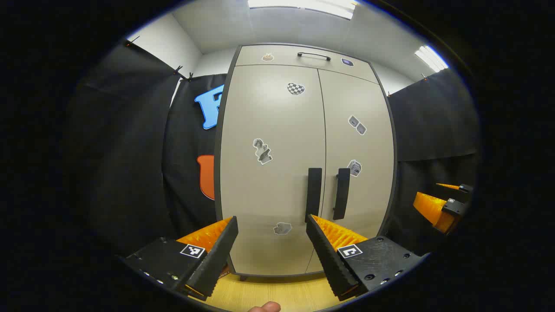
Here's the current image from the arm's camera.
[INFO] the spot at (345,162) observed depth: 32 centimeters
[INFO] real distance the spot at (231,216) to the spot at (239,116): 28 centimeters
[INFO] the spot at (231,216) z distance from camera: 30 centimeters
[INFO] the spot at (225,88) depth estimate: 30 centimeters
